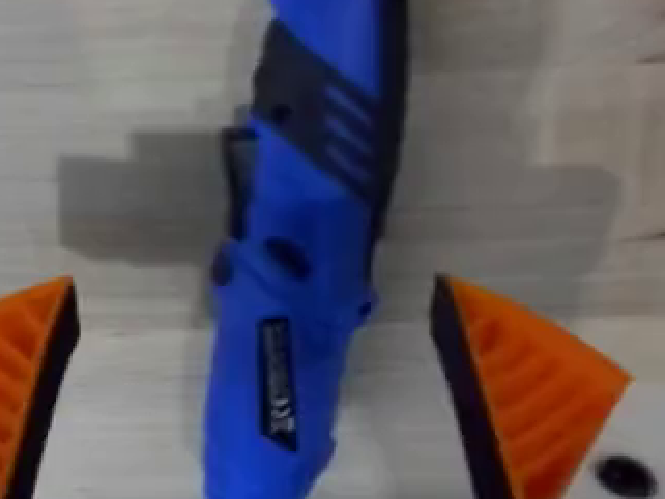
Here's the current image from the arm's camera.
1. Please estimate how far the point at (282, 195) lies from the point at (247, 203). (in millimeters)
Estimated: 13 millimeters.
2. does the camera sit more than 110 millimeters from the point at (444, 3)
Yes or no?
yes
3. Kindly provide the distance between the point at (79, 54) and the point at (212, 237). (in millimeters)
Close to 75 millimeters.
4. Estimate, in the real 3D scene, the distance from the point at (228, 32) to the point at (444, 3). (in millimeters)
They're about 68 millimeters apart.
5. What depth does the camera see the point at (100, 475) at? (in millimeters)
302 millimeters, roughly.
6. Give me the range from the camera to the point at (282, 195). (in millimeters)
Depth: 225 millimeters.
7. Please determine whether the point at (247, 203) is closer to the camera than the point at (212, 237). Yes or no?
yes
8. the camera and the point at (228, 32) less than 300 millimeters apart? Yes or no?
yes
